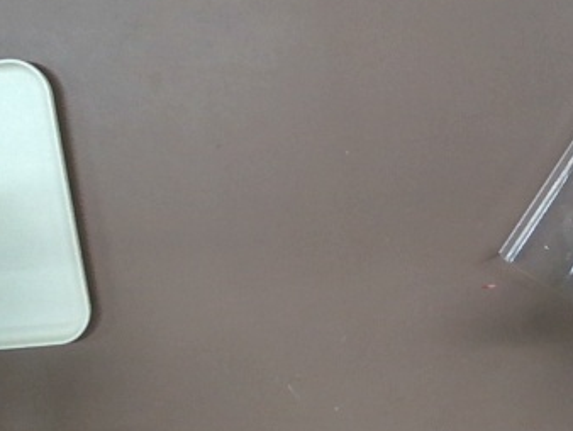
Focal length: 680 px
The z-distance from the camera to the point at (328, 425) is 25 inches.
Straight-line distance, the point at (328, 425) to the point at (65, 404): 10 inches.
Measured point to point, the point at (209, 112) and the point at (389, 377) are 11 inches apart.
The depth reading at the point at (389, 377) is 24 inches.
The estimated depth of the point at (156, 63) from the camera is 24 inches.
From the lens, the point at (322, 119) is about 23 inches away.
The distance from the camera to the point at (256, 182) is 24 inches.
